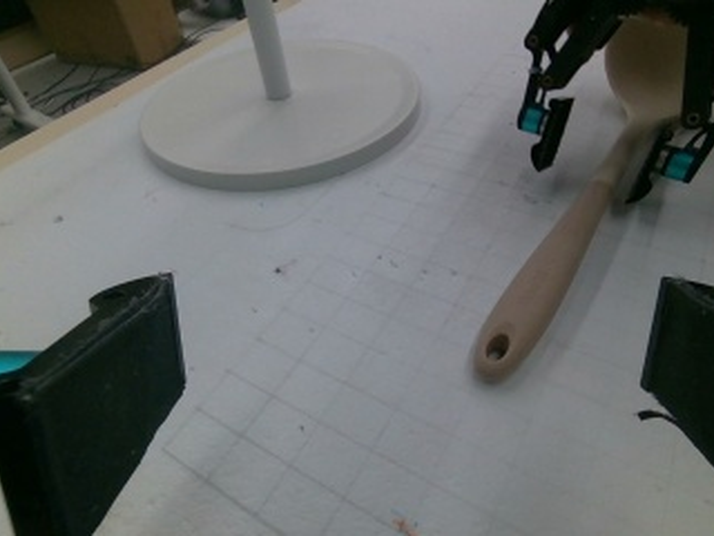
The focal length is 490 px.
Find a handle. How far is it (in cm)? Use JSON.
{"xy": [516, 324], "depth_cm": 19.9}
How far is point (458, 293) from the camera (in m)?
0.23
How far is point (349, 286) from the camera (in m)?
0.24
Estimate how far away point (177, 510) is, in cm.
17.0
